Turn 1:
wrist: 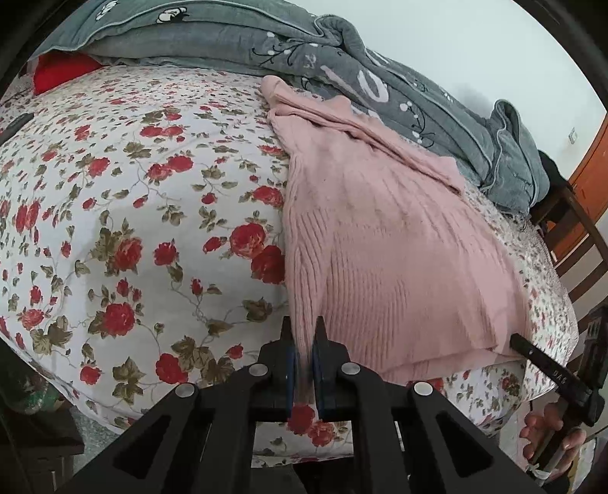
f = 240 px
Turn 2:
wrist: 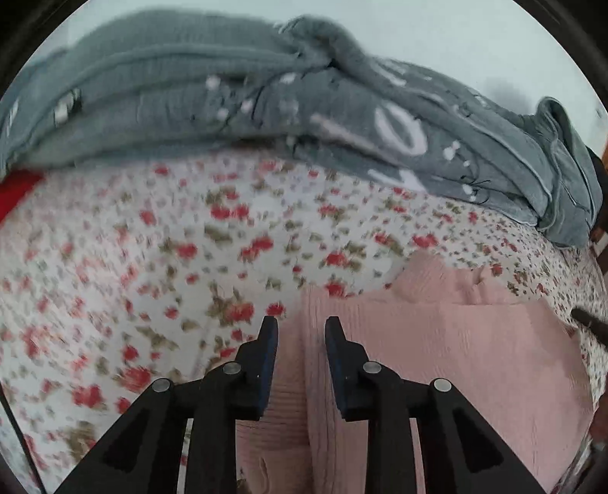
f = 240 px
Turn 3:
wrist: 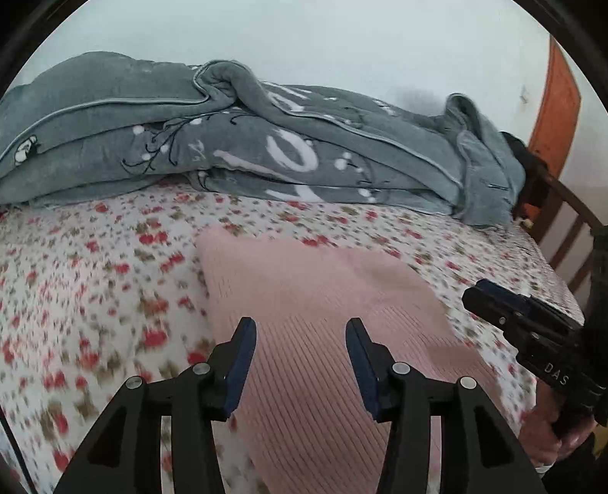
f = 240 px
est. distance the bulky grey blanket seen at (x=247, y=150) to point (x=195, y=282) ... 219 mm.
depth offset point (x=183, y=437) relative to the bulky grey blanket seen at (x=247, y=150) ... -299 mm.
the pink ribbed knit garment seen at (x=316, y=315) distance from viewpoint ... 173 mm.
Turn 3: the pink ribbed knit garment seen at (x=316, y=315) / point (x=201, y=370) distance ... 113 mm.
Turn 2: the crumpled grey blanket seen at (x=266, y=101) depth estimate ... 257 mm.
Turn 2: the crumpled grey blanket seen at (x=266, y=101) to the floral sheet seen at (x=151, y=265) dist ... 234 mm.
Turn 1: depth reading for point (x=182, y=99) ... 233 mm.
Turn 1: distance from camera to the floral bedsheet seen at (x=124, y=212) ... 110 mm.
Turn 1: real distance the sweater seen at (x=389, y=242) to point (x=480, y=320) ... 117 mm.
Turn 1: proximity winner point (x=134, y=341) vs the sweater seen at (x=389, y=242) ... Point (x=134, y=341).
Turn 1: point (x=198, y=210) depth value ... 129 mm.
